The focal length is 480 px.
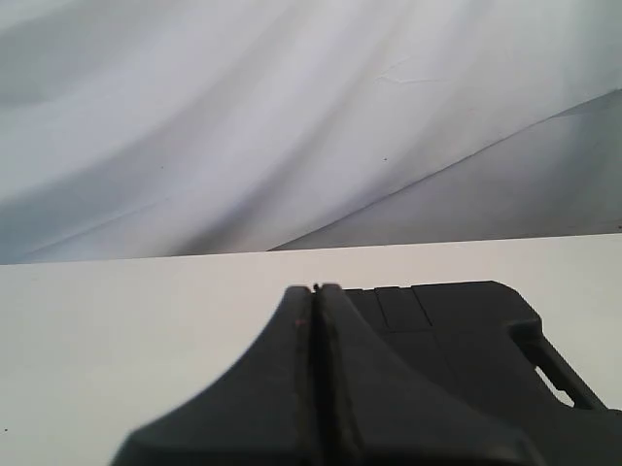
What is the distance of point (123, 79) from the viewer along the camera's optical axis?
89.4 cm

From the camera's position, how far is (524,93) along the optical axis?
93.3cm

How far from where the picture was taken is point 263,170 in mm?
949

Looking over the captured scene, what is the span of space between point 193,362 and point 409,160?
2.072ft

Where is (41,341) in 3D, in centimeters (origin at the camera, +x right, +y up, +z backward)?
(-29.1, -14.1, -52.6)

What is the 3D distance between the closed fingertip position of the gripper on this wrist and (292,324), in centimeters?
2.8

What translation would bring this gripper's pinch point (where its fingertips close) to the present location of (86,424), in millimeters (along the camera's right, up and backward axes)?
(-187, -146, -283)

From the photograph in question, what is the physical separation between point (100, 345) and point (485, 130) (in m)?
0.781

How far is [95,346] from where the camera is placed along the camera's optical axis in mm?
512

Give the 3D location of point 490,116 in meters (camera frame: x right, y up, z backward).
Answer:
(0.355, 0.185, -0.943)

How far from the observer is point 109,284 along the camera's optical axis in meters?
0.643

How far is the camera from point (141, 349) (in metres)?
0.501

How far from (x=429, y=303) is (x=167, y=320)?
29.4 cm

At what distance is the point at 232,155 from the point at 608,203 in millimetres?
785

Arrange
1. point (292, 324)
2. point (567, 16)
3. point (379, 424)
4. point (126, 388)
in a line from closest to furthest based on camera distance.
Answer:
point (379, 424) < point (292, 324) < point (126, 388) < point (567, 16)

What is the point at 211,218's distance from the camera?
97.6cm

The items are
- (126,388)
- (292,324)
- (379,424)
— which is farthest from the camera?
(126,388)

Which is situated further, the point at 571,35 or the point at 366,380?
the point at 571,35

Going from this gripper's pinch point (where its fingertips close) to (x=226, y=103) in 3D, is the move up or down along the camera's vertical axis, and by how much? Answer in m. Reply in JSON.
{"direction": "up", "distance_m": 0.237}

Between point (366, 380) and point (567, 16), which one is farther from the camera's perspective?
point (567, 16)

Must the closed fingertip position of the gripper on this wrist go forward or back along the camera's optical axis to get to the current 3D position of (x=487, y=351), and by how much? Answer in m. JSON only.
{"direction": "forward", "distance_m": 0.257}

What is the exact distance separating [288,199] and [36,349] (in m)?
0.550

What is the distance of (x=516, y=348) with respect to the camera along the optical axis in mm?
380

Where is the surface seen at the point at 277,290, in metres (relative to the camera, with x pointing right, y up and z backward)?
(-0.040, -0.100, -0.603)

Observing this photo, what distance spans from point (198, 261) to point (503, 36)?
2.244 feet

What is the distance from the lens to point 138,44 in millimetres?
876

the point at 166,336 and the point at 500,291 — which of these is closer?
the point at 500,291
